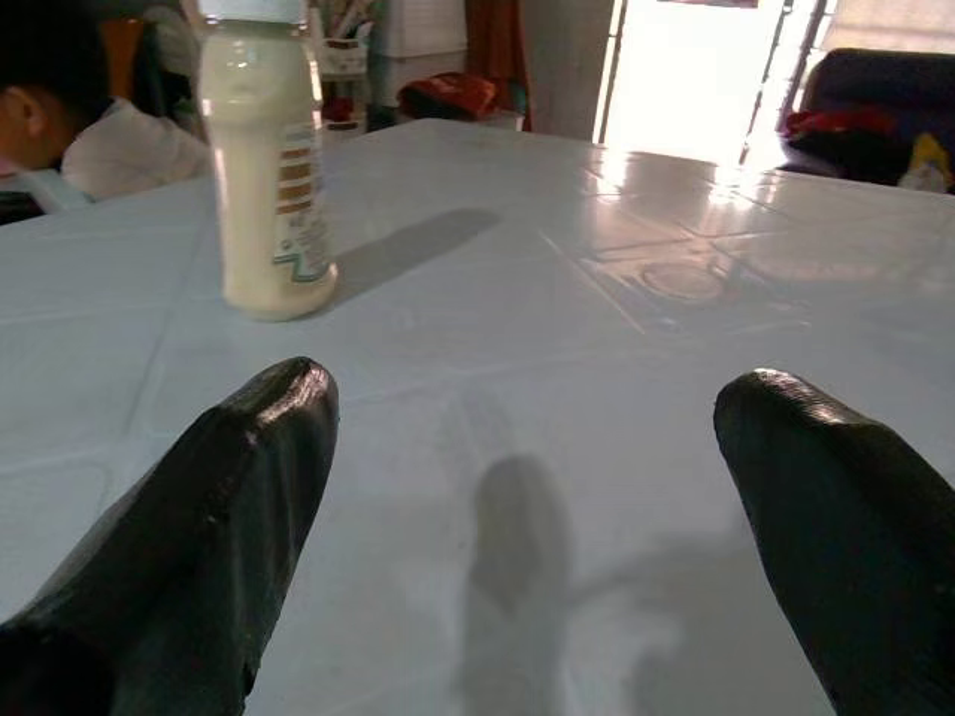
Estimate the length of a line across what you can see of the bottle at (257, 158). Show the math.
Real size: about 3.9 cm
Edges: (215, 163), (319, 153)
Size in pixels = sqrt((319 - 215)^2 + (163 - 153)^2) = 104 px
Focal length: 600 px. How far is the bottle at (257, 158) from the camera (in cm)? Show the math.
Distance from the camera = focal length * real size / size in pixels = 600 * 3.9 / 104 = 22.5 cm
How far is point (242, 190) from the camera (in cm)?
23.4
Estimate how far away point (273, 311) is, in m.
0.259
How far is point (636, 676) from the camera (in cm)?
14.0
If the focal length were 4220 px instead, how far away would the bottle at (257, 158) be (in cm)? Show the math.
Distance from the camera = focal length * real size / size in pixels = 4220 * 3.9 / 104 = 158.2 cm
